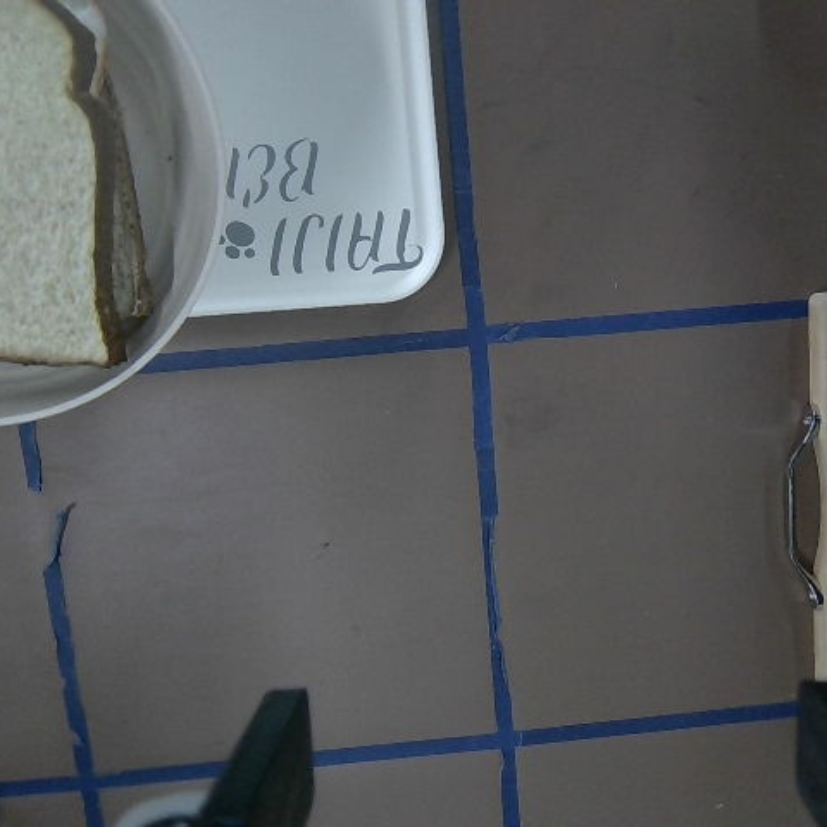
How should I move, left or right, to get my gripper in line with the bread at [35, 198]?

Left.

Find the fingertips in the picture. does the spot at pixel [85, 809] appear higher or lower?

Lower.

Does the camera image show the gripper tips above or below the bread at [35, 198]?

Below.

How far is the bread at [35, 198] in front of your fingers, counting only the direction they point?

12.7 centimetres.

